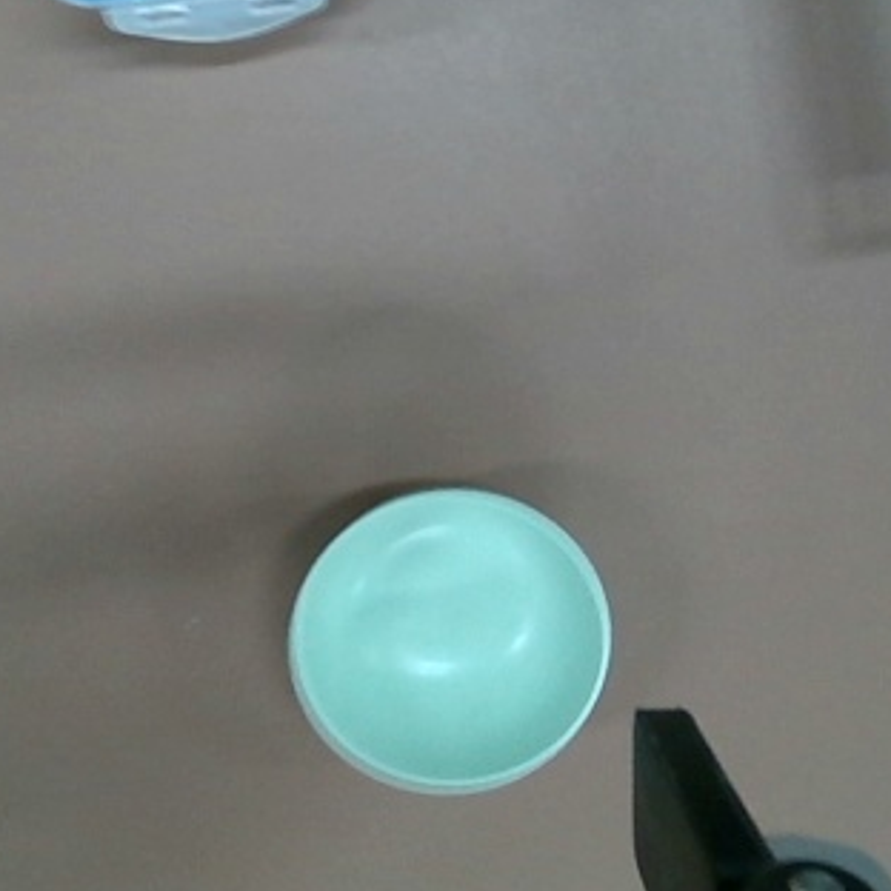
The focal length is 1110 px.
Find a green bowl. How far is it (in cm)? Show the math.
Position in the image: (452, 612)
Endpoints: (339, 753), (561, 531)
Size in pixels = sqrt((561 - 339)^2 + (753 - 531)^2) = 314 px
Physical size: about 14.4 cm
Depth = focal length * physical size / size in pixels = 1110 * 14.4 / 314 = 50.9 cm
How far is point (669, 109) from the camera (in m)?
0.481
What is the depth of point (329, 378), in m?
0.504
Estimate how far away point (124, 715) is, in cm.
52.6
